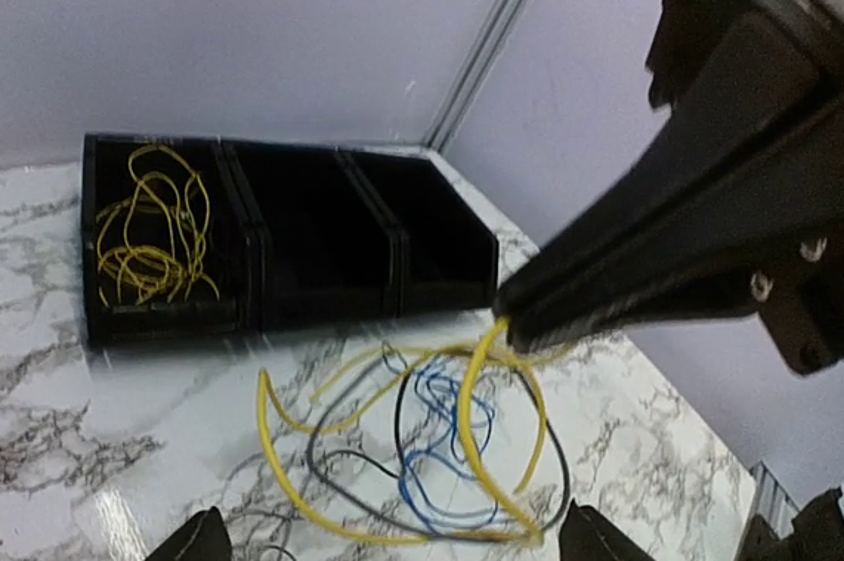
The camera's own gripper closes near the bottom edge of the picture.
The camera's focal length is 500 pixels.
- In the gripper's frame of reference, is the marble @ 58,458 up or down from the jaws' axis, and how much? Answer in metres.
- It's 0.110 m down in the gripper's frame.
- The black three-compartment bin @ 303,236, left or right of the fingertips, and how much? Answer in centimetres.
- From here, 8.8 cm to the left.
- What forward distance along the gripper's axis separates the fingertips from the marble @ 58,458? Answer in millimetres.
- About 111 mm, forward only.
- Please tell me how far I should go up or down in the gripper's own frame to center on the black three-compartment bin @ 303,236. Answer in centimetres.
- Go 7.6 cm down.
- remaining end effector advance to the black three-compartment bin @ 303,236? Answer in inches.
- Looks like 15.5 in.
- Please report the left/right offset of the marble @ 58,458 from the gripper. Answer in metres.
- Approximately 0.200 m to the left.
